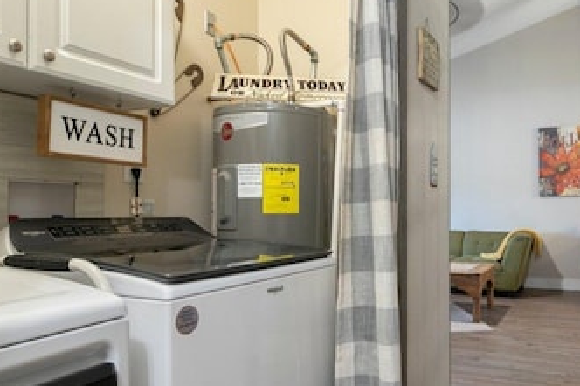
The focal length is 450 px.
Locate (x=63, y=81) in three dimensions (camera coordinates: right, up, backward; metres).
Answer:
(-0.59, 0.30, -1.40)

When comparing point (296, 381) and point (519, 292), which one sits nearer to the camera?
point (296, 381)

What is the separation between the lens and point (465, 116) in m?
5.87

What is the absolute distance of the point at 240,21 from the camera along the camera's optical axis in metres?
2.32

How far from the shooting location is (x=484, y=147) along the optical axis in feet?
18.7

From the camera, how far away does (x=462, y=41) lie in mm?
5596

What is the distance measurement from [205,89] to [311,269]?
1.15 m

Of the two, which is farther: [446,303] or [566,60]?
[566,60]

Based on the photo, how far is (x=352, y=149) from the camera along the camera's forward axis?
1.38 m

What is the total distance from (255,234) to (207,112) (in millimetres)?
736

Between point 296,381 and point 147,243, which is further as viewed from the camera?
point 147,243

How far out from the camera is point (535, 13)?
516cm

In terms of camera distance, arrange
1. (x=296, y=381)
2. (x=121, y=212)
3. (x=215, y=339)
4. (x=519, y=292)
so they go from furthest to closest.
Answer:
(x=519, y=292) > (x=121, y=212) > (x=296, y=381) > (x=215, y=339)

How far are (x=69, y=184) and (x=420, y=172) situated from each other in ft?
4.02

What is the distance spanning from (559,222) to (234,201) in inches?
192

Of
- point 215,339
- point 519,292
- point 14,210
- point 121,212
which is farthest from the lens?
point 519,292

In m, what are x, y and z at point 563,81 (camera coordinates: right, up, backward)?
(3.42, 1.41, -5.13)

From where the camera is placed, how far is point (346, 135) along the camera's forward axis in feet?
4.46

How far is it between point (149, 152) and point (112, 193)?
8.7 inches

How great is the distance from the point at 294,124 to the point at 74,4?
0.73 meters

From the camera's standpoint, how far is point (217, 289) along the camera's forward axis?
1047mm

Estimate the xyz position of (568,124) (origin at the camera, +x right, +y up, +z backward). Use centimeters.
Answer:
(344, 85, -504)

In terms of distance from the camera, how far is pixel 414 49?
1.69m
